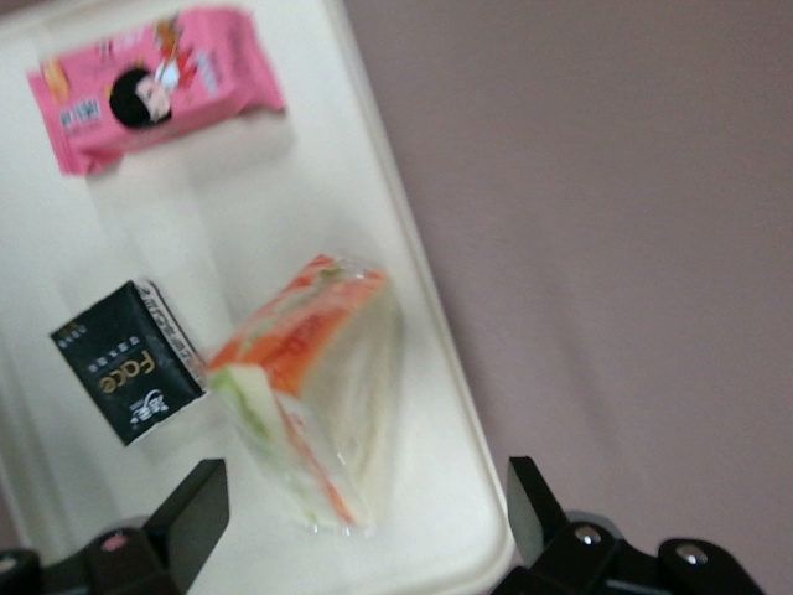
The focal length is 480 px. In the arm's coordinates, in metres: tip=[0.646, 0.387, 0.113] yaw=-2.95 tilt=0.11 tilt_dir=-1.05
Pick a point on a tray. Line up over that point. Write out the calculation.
Tray: at (420, 372)
Going straight down, the gripper lands at: (393, 387)
Error right in the picture ≈ 0.015 m
Error up in the picture ≈ 0.009 m
Picture right, in the arm's axes = (cos(yaw), sin(yaw)) = (cos(-2.95), sin(-2.95)) = (-0.982, -0.190)
Picture up, in the arm's axes = (-sin(yaw), cos(yaw)) = (0.190, -0.982)
Move = error right · picture right + error up · picture up = 0.015 · (-0.982, -0.190) + 0.009 · (0.190, -0.982) = (-0.013, -0.012) m
Goal = tip + move = (0.646, 0.387) + (-0.013, -0.012) = (0.633, 0.375) m
Length of the move = √((-0.013)² + (-0.012)²) = 0.018 m
Already lined up (within 0.02 m)? 0.018 < 0.02, so yes
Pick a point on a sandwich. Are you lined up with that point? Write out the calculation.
Sandwich: at (317, 396)
Going straight down, the gripper lands at: (393, 387)
Error right in the picture ≈ -0.024 m
Error up in the picture ≈ 0.016 m
Picture right, in the arm's axes = (cos(yaw), sin(yaw)) = (cos(-2.95), sin(-2.95)) = (-0.982, -0.190)
Picture up, in the arm's axes = (-sin(yaw), cos(yaw)) = (0.190, -0.982)
Move = error right · picture right + error up · picture up = -0.024 · (-0.982, -0.190) + 0.016 · (0.190, -0.982) = (0.027, -0.011) m
Goal = tip + move = (0.646, 0.387) + (0.027, -0.011) = (0.673, 0.376) m
Length of the move = √(0.027² + (-0.011)²) = 0.029 m
Lined up (within 0.02 m)? 0.029 ≥ 0.02, so no
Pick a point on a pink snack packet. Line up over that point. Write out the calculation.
Pink snack packet: at (155, 87)
Going straight down, the gripper lands at: (393, 387)
Error right in the picture ≈ -0.114 m
Error up in the picture ≈ 0.159 m
Picture right, in the arm's axes = (cos(yaw), sin(yaw)) = (cos(-2.95), sin(-2.95)) = (-0.982, -0.190)
Picture up, in the arm's axes = (-sin(yaw), cos(yaw)) = (0.190, -0.982)
Move = error right · picture right + error up · picture up = -0.114 · (-0.982, -0.190) + 0.159 · (0.190, -0.982) = (0.142, -0.134) m
Goal = tip + move = (0.646, 0.387) + (0.142, -0.134) = (0.788, 0.253) m
Length of the move = √(0.142² + (-0.134)²) = 0.195 m
Already lined up (within 0.02 m)? 0.195 ≥ 0.02, so no
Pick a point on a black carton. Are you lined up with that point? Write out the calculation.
Black carton: at (124, 362)
Going straight down, the gripper lands at: (393, 387)
Error right in the picture ≈ -0.139 m
Error up in the picture ≈ 0.021 m
Picture right, in the arm's axes = (cos(yaw), sin(yaw)) = (cos(-2.95), sin(-2.95)) = (-0.982, -0.190)
Picture up, in the arm's axes = (-sin(yaw), cos(yaw)) = (0.190, -0.982)
Move = error right · picture right + error up · picture up = -0.139 · (-0.982, -0.190) + 0.021 · (0.190, -0.982) = (0.140, 0.006) m
Goal = tip + move = (0.646, 0.387) + (0.140, 0.006) = (0.786, 0.393) m
Length of the move = √(0.140² + 0.006²) = 0.140 m
Lined up (within 0.02 m)? 0.140 ≥ 0.02, so no
